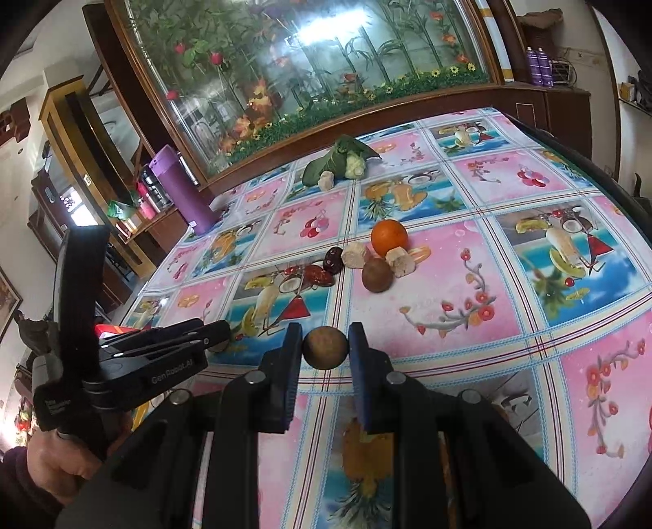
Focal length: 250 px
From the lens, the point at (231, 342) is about 22.4 centimeters away.
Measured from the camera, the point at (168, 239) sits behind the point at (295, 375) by 145.1 centimeters.
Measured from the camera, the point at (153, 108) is 115.5 centimeters away.
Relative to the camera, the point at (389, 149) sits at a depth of 40.5 centimeters.
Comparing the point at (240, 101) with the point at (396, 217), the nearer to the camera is the point at (396, 217).
